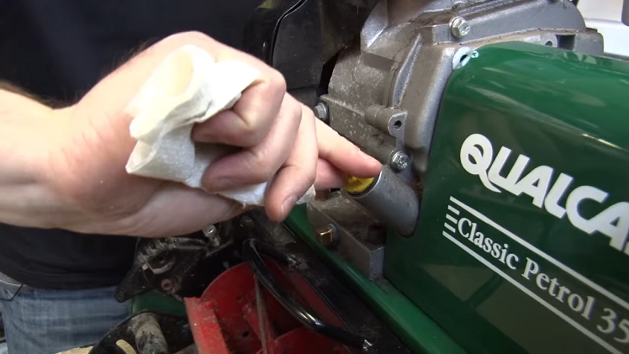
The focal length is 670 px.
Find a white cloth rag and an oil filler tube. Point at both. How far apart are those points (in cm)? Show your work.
White cloth rag: at (180, 113), depth: about 30.9 cm
Oil filler tube: at (387, 199), depth: about 49.7 cm
Gap across the image: about 12.5 cm
Depth gap = 49.7 - 30.9 = 18.8 cm
Distance = sqrt(gap across the image^2 + depth gap^2) = sqrt(12.5^2 + 18.8^2) = 22.6 cm
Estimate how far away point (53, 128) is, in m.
0.367
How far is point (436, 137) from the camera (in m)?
0.489
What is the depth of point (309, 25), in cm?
62.4
